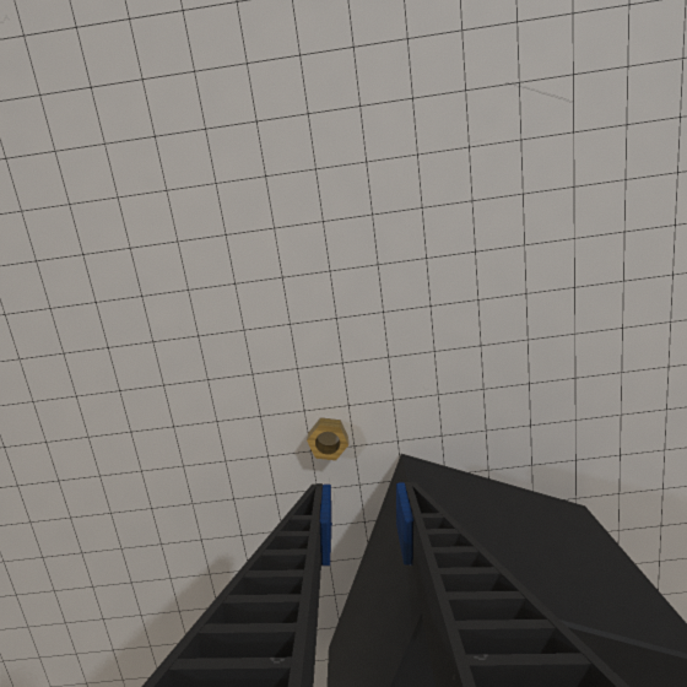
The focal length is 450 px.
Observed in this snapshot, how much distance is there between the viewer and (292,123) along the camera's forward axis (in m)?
0.138

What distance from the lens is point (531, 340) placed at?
0.504ft

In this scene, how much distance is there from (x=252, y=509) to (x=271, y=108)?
140mm

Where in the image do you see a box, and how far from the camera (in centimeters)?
(536, 555), 12.7 centimeters

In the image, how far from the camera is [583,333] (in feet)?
0.502

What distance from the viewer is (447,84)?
135 mm

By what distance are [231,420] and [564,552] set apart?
0.379 ft

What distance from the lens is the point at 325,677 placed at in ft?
0.626

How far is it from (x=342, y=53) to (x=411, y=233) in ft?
0.186

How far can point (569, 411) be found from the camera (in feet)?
0.525

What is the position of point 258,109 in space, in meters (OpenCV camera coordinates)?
(-0.026, -0.071, 0.137)

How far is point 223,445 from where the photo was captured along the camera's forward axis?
164mm

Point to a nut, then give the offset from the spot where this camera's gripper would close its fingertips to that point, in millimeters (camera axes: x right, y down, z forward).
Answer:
[328, 449], offset (-11, -3, 47)

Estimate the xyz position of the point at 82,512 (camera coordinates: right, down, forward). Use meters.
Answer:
(-0.100, 0.065, 0.172)

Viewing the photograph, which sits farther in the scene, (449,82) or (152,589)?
(152,589)

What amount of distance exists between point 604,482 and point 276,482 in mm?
122

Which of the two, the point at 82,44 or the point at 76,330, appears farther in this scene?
the point at 76,330

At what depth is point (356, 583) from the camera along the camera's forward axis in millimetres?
172

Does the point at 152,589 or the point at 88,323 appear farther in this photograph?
the point at 152,589
